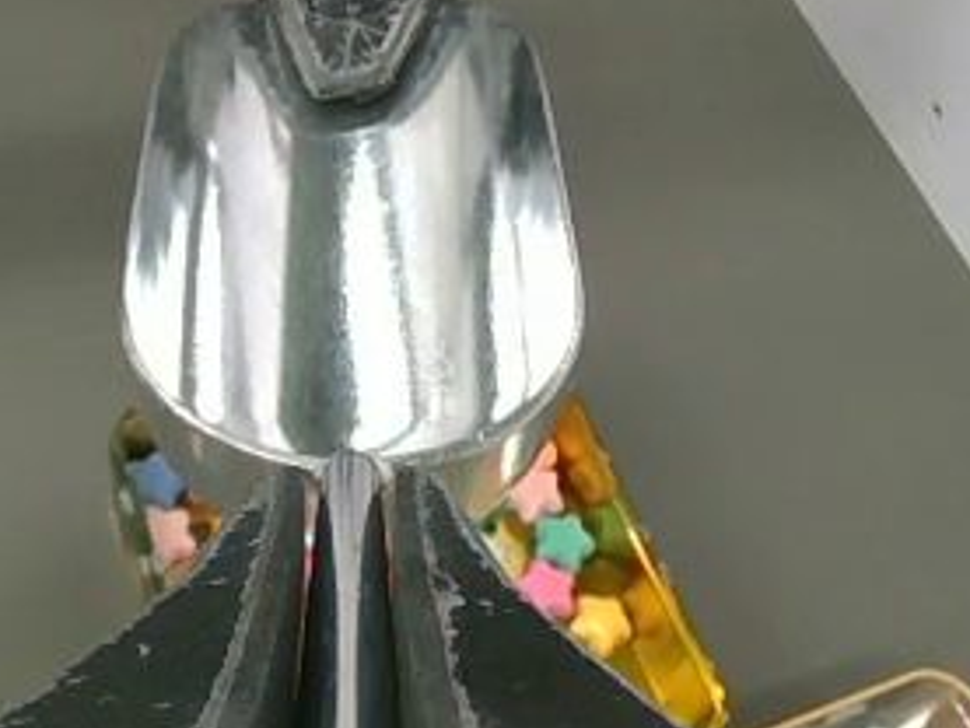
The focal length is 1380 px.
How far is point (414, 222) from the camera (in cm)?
19.7
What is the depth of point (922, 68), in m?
0.683
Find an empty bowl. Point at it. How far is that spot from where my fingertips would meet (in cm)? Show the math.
Where the fingertips would meet: at (354, 506), depth ≈ 14.9 cm
Empty bowl: at (355, 257), depth ≈ 19.2 cm
Forward = object depth − fingertip depth = 19.2 − 14.9 = 4.3 cm
Right of the fingertips ≈ -0.1 cm
Down from the fingertips ≈ -2.9 cm
Distance = √(forward² + right² + down²) = √(4.3² + (-0.1)² + (-2.9)²) = 5.2 cm
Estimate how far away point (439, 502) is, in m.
0.132
